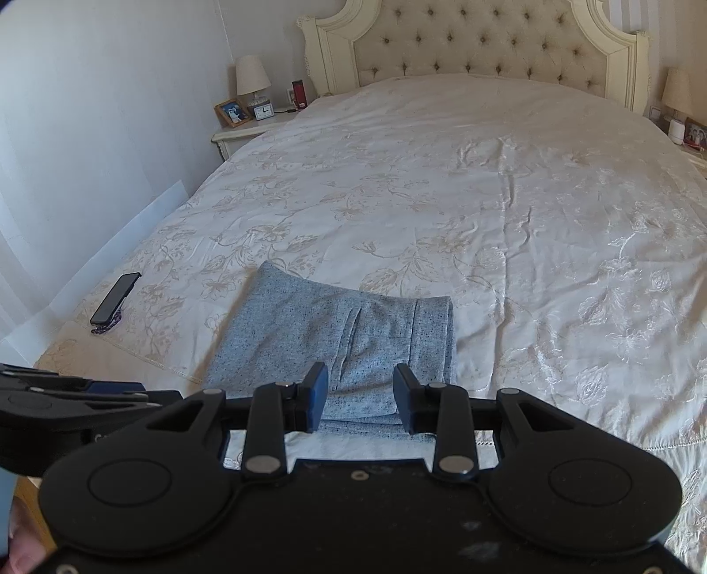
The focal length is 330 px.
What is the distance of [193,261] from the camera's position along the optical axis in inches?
24.33

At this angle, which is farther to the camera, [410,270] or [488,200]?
[488,200]

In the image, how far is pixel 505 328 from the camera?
41.2cm

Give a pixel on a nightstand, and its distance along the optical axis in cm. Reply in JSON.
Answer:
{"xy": [247, 133], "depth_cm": 157.3}

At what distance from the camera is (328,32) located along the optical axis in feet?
4.416

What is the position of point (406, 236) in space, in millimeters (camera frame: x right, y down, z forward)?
(78, -97, 571)

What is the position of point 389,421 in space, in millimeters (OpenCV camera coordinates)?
(28, 134, 327)

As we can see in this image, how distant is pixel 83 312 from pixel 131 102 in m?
1.153

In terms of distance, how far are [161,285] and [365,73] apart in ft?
4.985

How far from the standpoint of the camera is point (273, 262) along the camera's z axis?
1.880 feet

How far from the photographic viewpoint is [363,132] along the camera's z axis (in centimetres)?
101.9

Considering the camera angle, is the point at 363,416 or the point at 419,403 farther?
the point at 363,416

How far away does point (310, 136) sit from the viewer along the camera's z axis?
1.052 metres

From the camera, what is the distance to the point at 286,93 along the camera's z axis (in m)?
1.686

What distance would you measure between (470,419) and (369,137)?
3.412 feet

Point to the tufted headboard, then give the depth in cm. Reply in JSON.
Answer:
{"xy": [477, 49], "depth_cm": 122.5}

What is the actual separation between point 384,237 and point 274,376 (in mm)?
318

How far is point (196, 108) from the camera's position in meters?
1.473

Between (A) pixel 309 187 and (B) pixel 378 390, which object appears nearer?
(B) pixel 378 390
